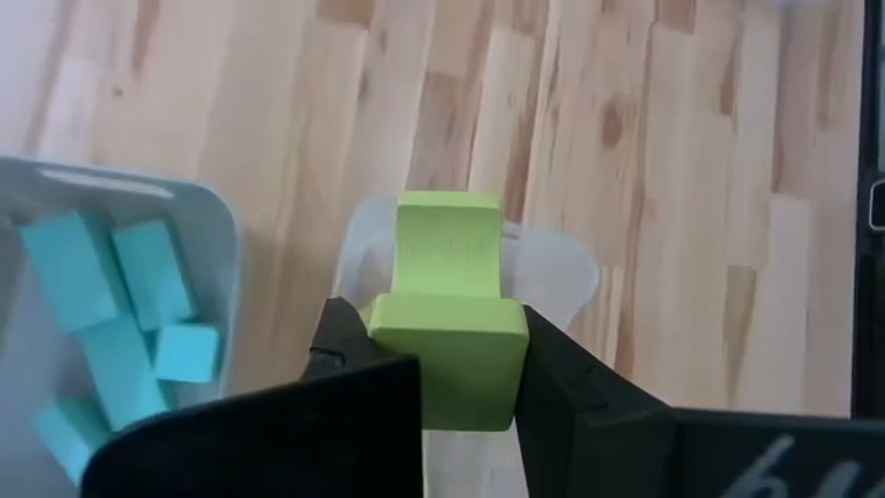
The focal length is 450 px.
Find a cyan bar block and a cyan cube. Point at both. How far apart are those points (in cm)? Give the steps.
Cyan bar block: pixel (69, 422), depth ≈ 23.1 cm
Cyan cube: pixel (188, 340), depth ≈ 24.6 cm
Difference across the image ≈ 6.7 cm
Depth difference = 24.6 − 23.1 = 1.5 cm
Total distance = √(difference across the image² + depth difference²) = √(6.7² + 1.5²) = 6.9 cm
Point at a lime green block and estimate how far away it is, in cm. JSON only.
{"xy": [462, 332], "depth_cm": 8.2}
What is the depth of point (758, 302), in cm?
37.1
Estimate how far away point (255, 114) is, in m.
0.297
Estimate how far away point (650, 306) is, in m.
0.349
